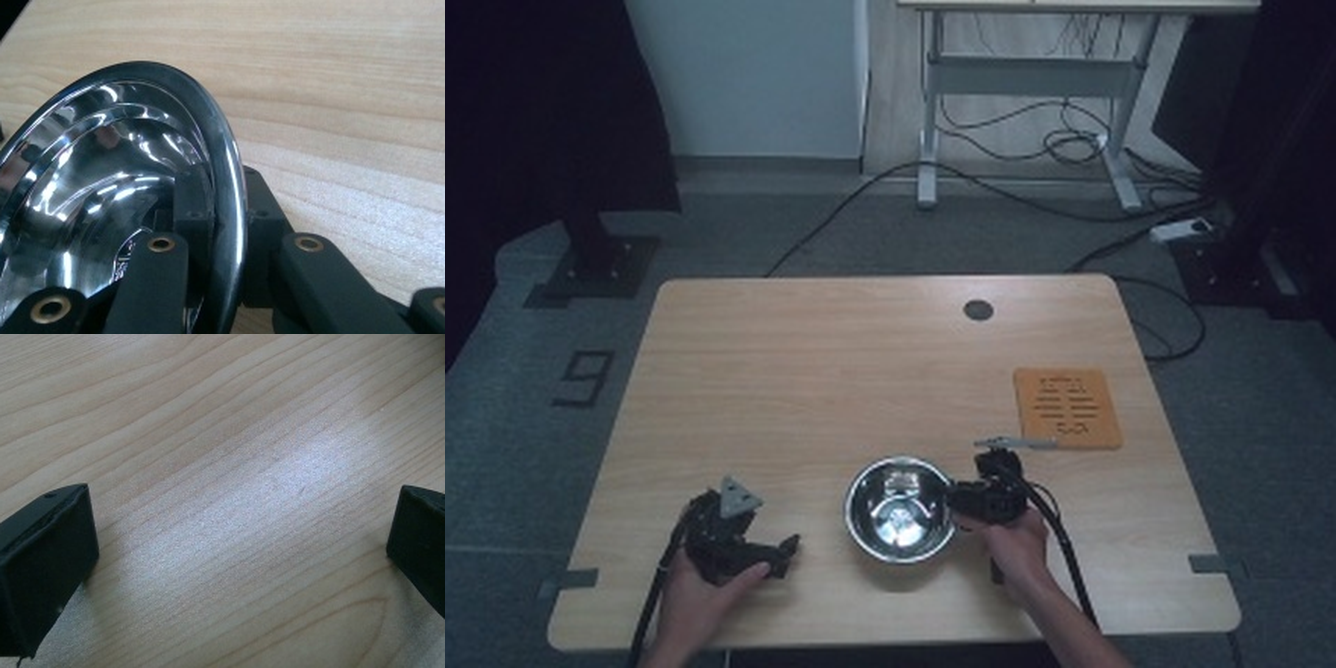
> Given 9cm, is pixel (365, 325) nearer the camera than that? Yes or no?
Yes.
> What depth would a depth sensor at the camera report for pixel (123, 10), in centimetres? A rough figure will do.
27cm.
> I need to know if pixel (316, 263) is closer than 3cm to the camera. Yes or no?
No.
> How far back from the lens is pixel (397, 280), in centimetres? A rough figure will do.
10cm.
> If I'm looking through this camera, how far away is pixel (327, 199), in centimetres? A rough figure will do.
12cm.
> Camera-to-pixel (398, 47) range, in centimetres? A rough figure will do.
13cm.
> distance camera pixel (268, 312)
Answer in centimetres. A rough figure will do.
11cm.
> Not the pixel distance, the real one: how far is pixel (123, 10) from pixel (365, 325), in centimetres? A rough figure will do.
29cm.
